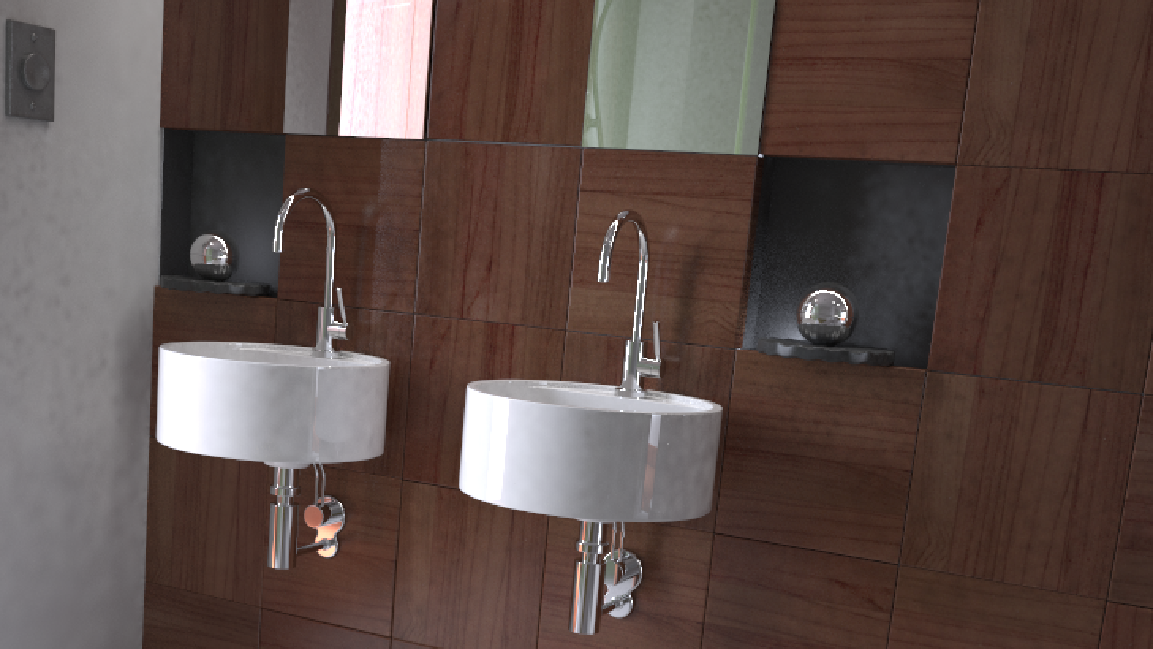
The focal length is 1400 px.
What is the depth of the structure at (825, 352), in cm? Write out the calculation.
Opposite edges: (757, 345), (894, 359)
True span ~ 22.5 cm
Span in the image = sqrt((894 - 757)**2 + (359 - 345)**2) = 138 px
Distance = focal length * true span / span in the image = 1400 * 22.5 / 138 = 228.3 cm
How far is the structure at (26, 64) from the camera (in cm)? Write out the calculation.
Opposite edges: (31, 24), (29, 118)
True span ~ 17.0 cm
Span in the image = sqrt((31 - 29)**2 + (118 - 24)**2) = 94 px
Distance = focal length * true span / span in the image = 1400 * 17.0 / 94 = 253.2 cm
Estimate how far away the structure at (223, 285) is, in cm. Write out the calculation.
Opposite edges: (158, 280), (274, 291)
True span ~ 23.7 cm
Span in the image = sqrt((274 - 158)**2 + (291 - 280)**2) = 117 px
Distance = focal length * true span / span in the image = 1400 * 23.7 / 117 = 283.6 cm
